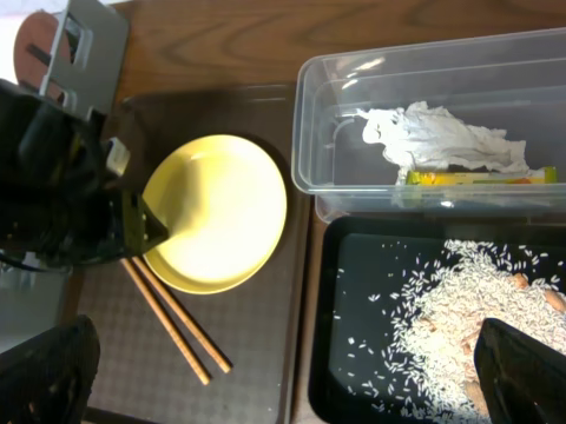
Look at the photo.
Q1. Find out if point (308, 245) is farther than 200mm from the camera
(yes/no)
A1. Yes

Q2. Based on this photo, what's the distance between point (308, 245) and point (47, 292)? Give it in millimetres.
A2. Approx. 312mm

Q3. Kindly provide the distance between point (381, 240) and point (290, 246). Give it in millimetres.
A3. Approx. 95mm

